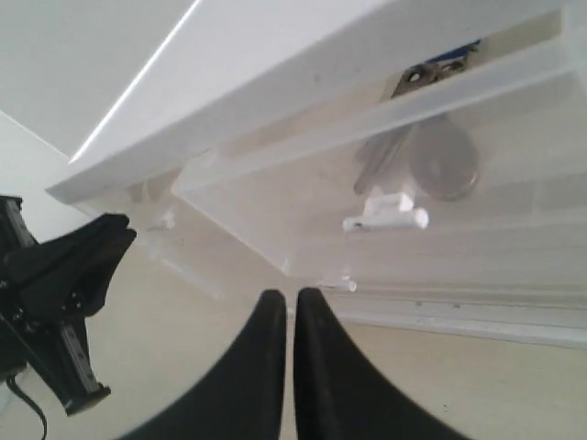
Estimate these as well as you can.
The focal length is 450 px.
How far away from the viewer does the spot at (138, 366) sit?
0.580 metres

What's the depth of the spot at (361, 346) in this frame?
0.350 metres

I need to know which is nearer the camera, the spot at (398, 412) or the spot at (133, 427).
The spot at (398, 412)

From where this photo was taken, how far away is the spot at (337, 74)?
0.129 metres

How far is the spot at (398, 412) away from the spot at (138, 366)?
0.584 metres

Can you tell how much farther the camera is from the spot at (153, 79) than from the spot at (422, 426)?
0.255 metres

